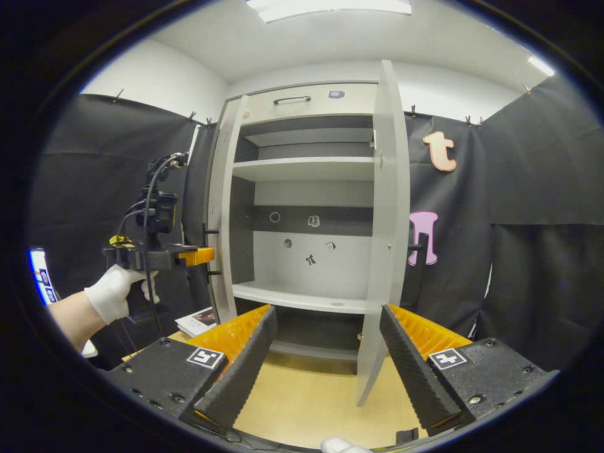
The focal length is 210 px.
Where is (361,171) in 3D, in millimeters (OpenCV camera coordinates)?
(171, -186, 555)

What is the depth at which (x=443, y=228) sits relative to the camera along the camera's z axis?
86.2cm

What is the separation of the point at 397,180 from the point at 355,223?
1.892ft

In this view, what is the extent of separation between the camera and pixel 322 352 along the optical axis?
1.832ft

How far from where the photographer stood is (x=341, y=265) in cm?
81.2

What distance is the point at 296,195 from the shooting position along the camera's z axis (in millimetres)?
819

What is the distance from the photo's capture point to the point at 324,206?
2.648ft

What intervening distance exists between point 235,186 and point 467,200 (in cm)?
115.0

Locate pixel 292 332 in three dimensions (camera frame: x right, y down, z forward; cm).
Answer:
(-4.8, 46.5, 68.4)

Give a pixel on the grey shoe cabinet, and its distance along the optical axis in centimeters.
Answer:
[300, 100], 50.6 centimeters

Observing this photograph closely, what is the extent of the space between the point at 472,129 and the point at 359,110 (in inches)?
41.35

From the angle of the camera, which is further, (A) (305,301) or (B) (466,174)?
(B) (466,174)

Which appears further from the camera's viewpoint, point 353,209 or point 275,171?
point 353,209

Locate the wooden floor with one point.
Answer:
(313,402)

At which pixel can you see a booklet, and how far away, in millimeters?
(197, 321), 689 millimeters

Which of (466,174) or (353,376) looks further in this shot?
(466,174)

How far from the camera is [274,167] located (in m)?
0.567

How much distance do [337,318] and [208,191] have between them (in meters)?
0.733

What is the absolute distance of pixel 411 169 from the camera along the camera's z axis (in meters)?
0.919

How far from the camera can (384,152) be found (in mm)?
307
